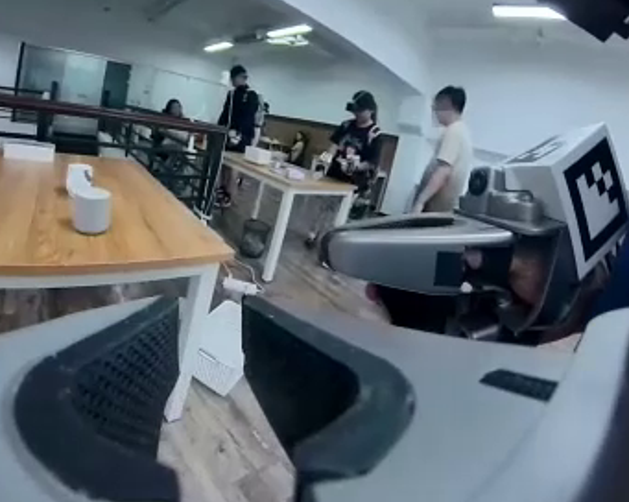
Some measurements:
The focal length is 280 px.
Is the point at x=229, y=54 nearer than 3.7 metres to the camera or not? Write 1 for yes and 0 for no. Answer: 0
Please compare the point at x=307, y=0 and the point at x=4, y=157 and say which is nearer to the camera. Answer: The point at x=4, y=157
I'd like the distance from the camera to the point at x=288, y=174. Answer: Around 1.89 metres
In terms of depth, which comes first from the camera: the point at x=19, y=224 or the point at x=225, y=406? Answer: The point at x=19, y=224
